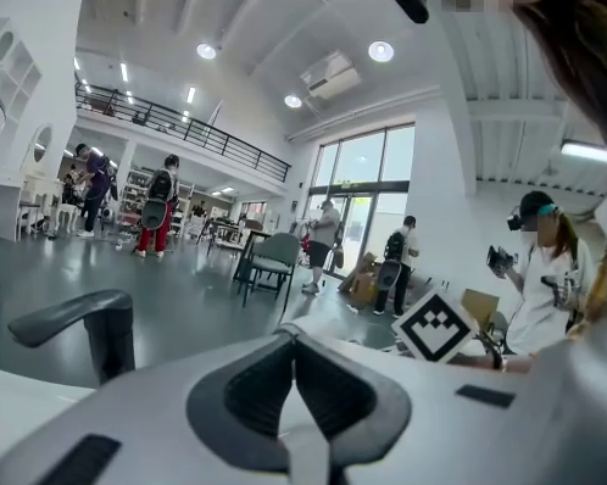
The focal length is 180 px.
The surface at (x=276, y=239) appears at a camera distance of 1.57 m.
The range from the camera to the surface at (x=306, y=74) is 3.64 m.
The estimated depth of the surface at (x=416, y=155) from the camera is 3.23 m.
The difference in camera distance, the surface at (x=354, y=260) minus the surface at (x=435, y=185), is 1.43 m.
